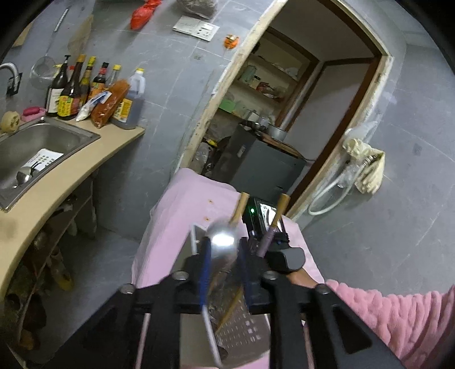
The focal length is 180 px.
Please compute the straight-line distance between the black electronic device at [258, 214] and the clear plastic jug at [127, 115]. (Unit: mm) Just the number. 628
